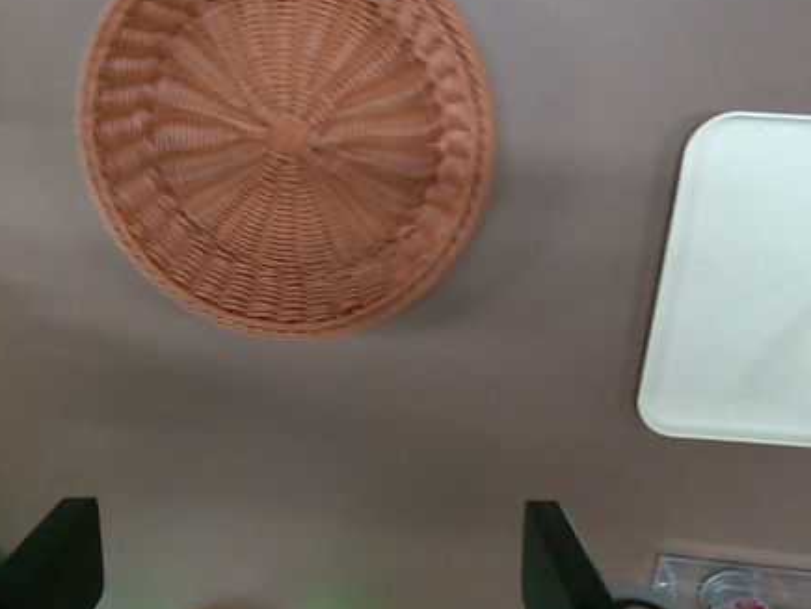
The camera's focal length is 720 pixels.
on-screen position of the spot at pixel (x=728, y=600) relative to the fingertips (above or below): below
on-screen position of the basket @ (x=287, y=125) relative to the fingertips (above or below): above
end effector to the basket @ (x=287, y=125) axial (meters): 0.392
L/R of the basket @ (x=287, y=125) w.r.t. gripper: left
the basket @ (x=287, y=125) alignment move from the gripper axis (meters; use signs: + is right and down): (-0.048, -0.103)
